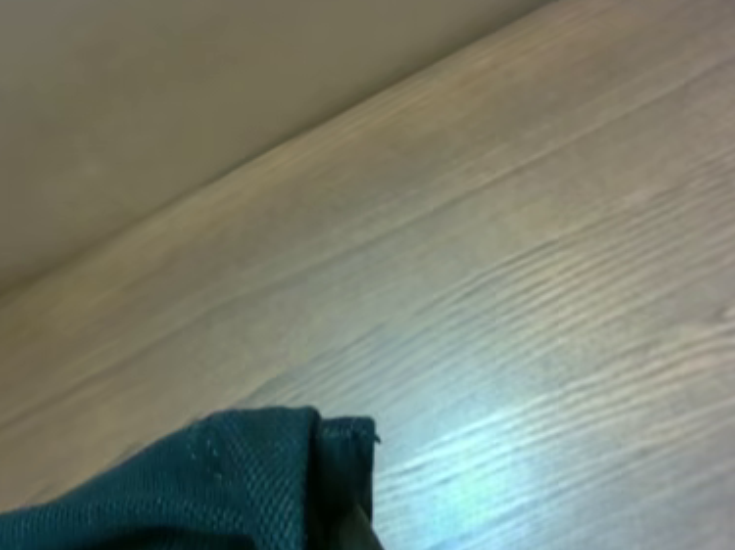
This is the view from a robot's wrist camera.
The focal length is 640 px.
### Find the distance between the spot at pixel column 377, row 333 and the camera. Measure in mm. Roughly is fine. Tell me briefly.
Looks like 590mm.

### camera to the spot at pixel column 300, row 265 distance pls
Measure in mm. Roughly is fine. Tell me briefly.
Approximately 642mm.

### For this image, determine the depth of the spot at pixel column 255, row 519. Measure in mm. Roughly is fine. Tell me briefly.
Roughly 78mm.

### what depth is the spot at pixel column 549, row 194 at
Measure in mm. Roughly is fine. Answer in a sentence.
That's 611mm.

### Is the spot at pixel column 528, row 261 less than 260mm from the camera? Answer yes or no.
No

### Is the spot at pixel column 373, row 337 less than 300mm away from where the picture was taken? Answer yes or no.
No

### What depth does the camera see the spot at pixel column 712, row 417 at? Measure in mm. Roughly is fine. Tell me briefly.
Maybe 498mm.

